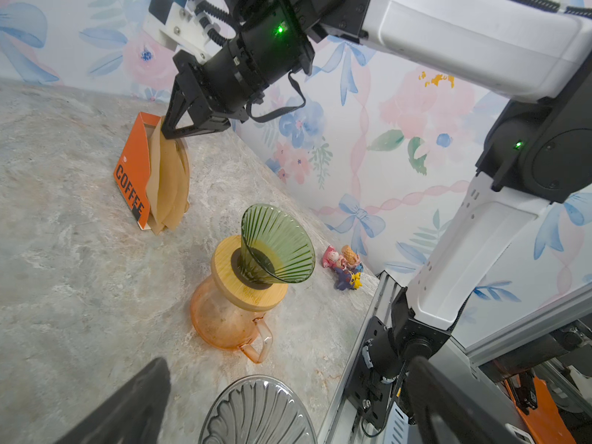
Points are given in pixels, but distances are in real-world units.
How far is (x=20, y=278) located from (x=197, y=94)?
0.846 ft

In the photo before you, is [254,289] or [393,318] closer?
[254,289]

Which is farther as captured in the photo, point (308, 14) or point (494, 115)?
point (494, 115)

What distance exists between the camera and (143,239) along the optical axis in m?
0.362

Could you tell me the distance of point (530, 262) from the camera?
56.5 cm

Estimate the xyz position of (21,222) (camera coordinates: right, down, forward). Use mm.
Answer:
(-324, 0, 287)

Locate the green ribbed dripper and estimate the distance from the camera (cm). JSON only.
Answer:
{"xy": [276, 242], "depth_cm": 31.5}

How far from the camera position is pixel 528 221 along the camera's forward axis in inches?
10.03

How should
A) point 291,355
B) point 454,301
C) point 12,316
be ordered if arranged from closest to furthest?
point 12,316 < point 454,301 < point 291,355

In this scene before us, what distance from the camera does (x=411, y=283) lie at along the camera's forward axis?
374 mm

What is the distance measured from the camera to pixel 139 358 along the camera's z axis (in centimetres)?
26.3

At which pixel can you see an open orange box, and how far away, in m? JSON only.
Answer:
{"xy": [132, 168], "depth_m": 0.365}

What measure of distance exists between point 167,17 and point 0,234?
293 mm

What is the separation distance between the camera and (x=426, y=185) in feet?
2.038

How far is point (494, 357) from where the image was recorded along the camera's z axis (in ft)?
2.054

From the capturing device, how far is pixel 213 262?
10.94 inches

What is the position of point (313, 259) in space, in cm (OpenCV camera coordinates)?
(2.0, 4.1, 28.7)

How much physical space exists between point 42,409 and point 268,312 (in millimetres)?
260

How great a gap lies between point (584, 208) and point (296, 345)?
0.620 m
